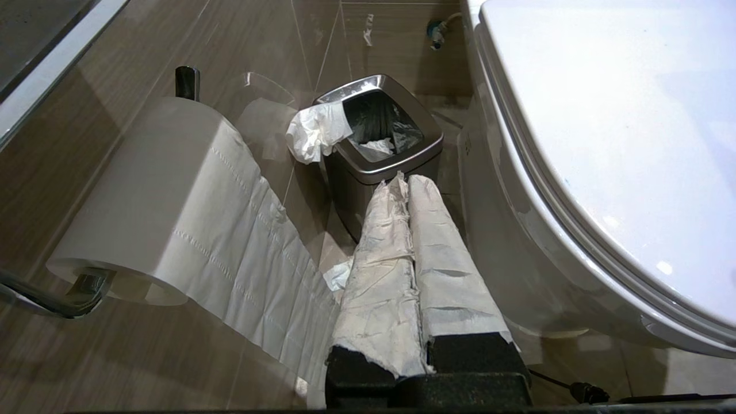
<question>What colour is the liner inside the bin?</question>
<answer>The liner inside the bin is black.</answer>
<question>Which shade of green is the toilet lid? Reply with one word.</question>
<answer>White.</answer>
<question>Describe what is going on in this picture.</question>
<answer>The view looks down into a tiled bathroom corner, with a toilet on one side and a roll of toilet paper on a wall holder on the other. Between them is a small bin with crumpled paper hanging over its rim. A gripper with two fingers wrapped in worn, pale tape reaches towards the bin.</answer>
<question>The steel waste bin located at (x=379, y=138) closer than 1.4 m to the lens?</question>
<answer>Yes.</answer>
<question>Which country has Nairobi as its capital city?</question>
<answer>Nairobi is the capital of Kenya.</answer>
